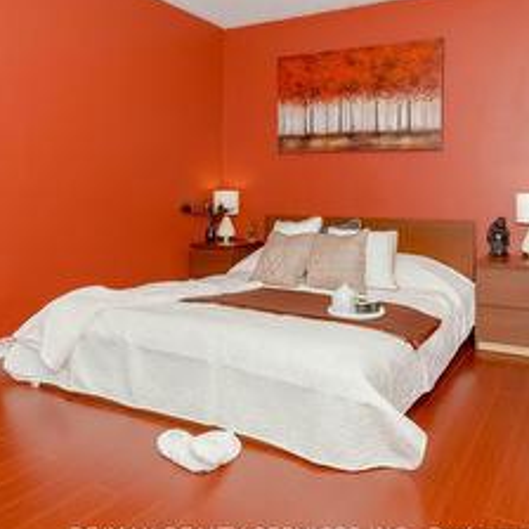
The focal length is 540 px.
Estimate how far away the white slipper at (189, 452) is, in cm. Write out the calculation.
Opposite edges: (157, 435), (218, 467)
Real size across the view ≈ 27.1 cm
Size in the image = √((218 − 157)² + (467 − 435)²) = 69 px
Depth = focal length × real size ÷ size in the image = 540 × 27.1 ÷ 69 = 212.1 cm
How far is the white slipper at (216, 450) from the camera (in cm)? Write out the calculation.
Opposite edges: (190, 447), (242, 447)
Real size across the view ≈ 20.0 cm
Size in the image = 242 − 190 = 52 px
Depth = focal length × real size ÷ size in the image = 540 × 20.0 ÷ 52 = 207.7 cm
